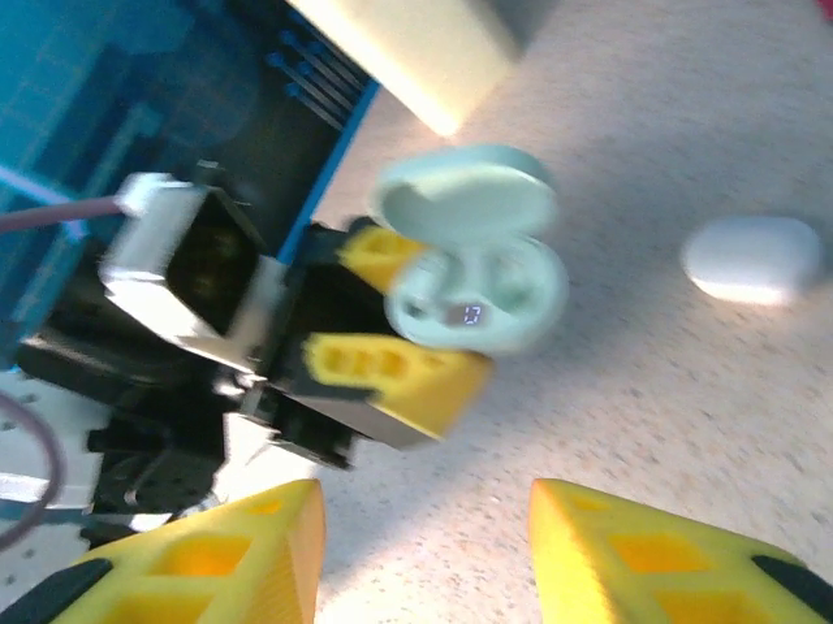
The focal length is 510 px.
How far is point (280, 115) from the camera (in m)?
0.726
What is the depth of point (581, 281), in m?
0.344
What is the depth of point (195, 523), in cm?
7.3
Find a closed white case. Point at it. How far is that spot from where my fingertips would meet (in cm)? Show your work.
Where the fingertips would meet: pixel (425, 506), depth ≈ 9.3 cm
Closed white case: pixel (751, 256), depth ≈ 24.6 cm
Forward = object depth − fingertip depth = 24.6 − 9.3 = 15.3 cm
Right of the fingertips ≈ 16.1 cm
Down from the fingertips ≈ -6.4 cm
Total distance = √(forward² + right² + down²) = √(15.3² + 16.1² + (-6.4)²) = 23.1 cm
